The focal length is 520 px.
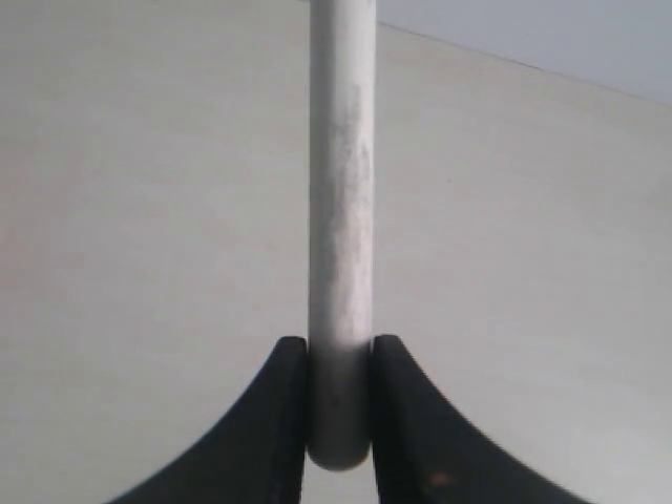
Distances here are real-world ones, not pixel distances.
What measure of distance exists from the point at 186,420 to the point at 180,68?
259 mm

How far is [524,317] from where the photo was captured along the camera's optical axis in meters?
0.386

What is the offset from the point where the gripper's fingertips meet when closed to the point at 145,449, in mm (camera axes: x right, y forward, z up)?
(-110, 180, -92)

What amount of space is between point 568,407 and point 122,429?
29.4 cm

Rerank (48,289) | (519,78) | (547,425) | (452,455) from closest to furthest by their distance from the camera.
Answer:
1. (452,455)
2. (48,289)
3. (547,425)
4. (519,78)

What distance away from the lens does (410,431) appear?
78mm

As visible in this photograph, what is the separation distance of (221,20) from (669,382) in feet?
1.479

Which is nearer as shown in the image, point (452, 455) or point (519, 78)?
point (452, 455)

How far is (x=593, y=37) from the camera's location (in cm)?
44.6

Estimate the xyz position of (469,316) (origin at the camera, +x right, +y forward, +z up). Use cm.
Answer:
(9.9, 37.7, -6.2)

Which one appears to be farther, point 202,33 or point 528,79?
point 528,79

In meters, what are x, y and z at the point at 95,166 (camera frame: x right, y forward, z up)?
(-0.165, 0.360, 0.045)

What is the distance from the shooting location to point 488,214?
0.415m

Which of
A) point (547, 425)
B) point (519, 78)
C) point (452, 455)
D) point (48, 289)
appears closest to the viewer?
point (452, 455)

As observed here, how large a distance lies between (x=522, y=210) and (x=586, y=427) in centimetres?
16.7

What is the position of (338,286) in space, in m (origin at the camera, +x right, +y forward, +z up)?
(0.001, 0.103, -0.011)

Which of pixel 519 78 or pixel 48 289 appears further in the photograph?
pixel 519 78

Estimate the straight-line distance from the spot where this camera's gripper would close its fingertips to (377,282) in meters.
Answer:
0.253

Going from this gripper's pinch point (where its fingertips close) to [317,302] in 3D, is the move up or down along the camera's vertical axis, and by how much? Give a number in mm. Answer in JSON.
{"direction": "up", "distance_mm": 19}

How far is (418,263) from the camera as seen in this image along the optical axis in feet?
1.261

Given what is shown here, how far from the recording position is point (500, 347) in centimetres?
37.3

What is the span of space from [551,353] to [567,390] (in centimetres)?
2.7

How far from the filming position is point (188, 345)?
0.328 metres

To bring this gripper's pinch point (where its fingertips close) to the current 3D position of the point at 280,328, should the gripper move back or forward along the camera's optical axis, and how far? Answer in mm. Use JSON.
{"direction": "forward", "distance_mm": 224}

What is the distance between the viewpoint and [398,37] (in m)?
0.468

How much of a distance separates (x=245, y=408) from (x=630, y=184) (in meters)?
0.471

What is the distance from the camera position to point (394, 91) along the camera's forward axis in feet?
1.451
